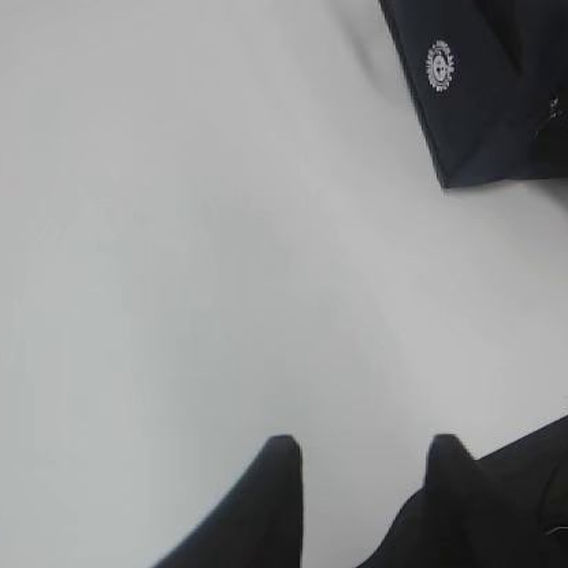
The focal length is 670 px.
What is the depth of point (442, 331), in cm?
50.3
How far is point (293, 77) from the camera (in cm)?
57.0
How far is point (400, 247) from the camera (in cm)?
52.4
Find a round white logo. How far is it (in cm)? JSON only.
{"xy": [441, 60], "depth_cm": 48.1}
